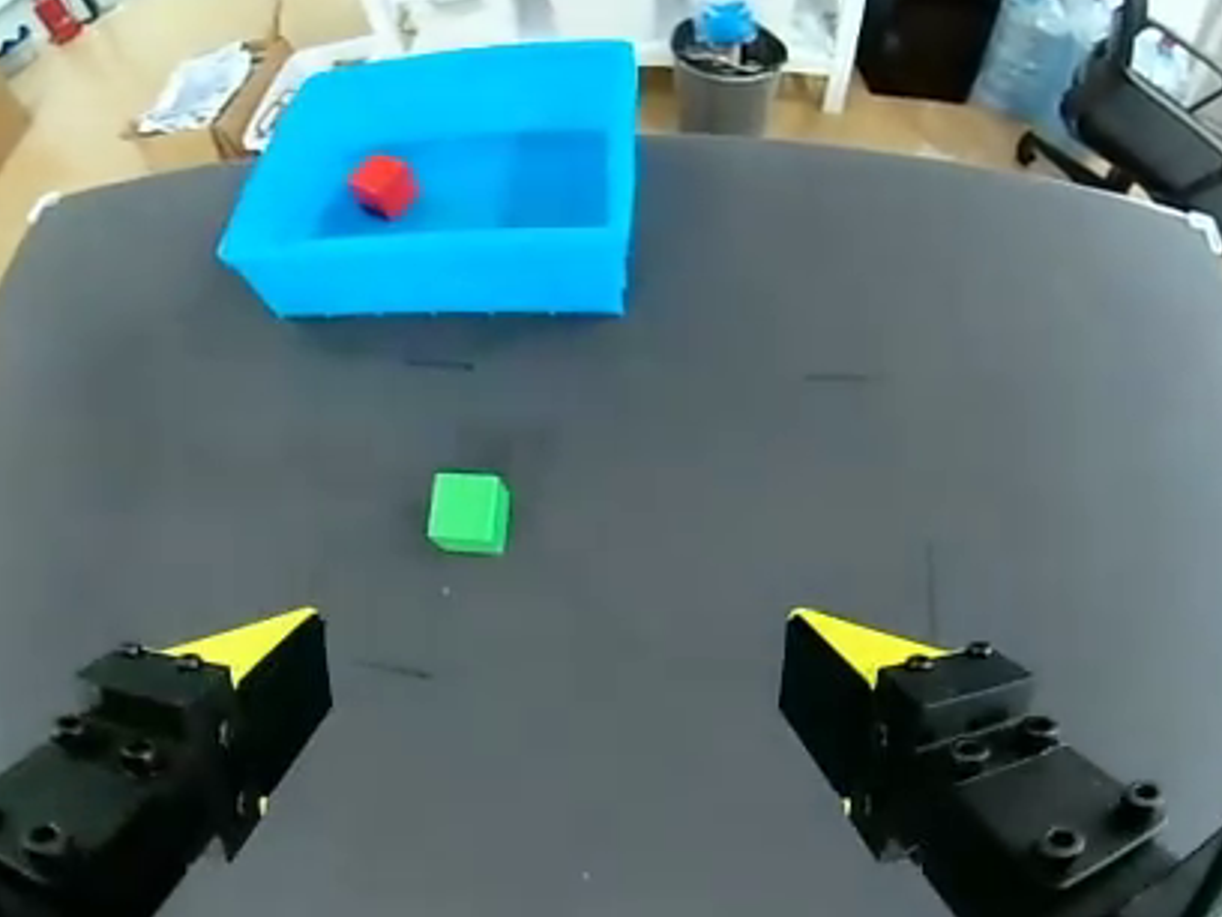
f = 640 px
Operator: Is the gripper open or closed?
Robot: Open
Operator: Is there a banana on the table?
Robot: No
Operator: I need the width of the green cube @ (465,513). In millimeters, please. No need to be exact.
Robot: approx. 37 mm
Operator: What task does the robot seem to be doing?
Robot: Putting cubes into a blue bin
